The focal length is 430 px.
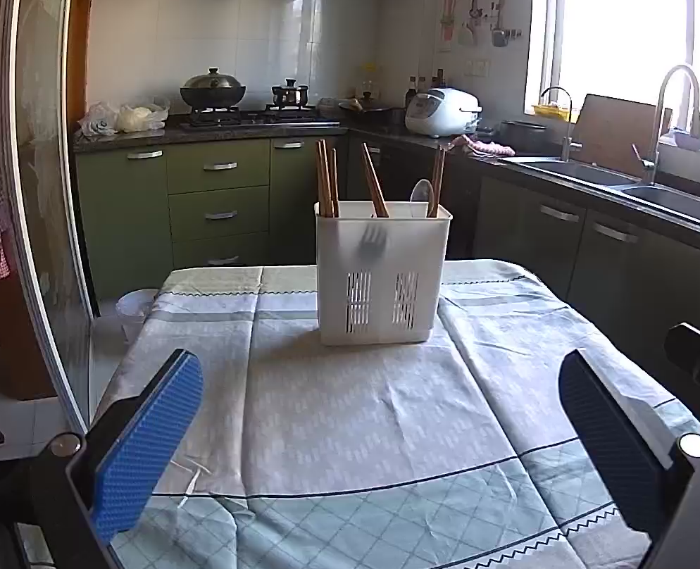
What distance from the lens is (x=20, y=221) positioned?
0.72 metres

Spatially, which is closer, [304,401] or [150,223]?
[304,401]

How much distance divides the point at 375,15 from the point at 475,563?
9.041 feet

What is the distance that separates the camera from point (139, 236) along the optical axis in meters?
1.71

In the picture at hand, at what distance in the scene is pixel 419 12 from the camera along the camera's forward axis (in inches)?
80.46

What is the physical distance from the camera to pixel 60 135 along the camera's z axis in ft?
4.18

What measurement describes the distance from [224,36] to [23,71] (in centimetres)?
148.3

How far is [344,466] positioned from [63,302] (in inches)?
47.45

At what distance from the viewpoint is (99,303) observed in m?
1.75

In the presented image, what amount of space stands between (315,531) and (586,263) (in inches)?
39.54

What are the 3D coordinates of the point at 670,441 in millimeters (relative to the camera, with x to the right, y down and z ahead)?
(66, 36, 69)

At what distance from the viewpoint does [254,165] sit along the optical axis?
1.83 m

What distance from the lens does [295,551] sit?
0.864 feet

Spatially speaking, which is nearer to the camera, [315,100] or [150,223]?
[150,223]

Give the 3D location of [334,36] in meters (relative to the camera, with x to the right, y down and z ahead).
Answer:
(-0.108, -1.445, 2.246)

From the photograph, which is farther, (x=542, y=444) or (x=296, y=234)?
(x=296, y=234)

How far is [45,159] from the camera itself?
1.05m

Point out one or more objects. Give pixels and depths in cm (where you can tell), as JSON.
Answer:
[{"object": "white slotted utensil holder", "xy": [382, 270], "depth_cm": 46.2}, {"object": "sink", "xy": [651, 196]}, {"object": "pale spoon", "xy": [420, 193], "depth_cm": 48.6}]
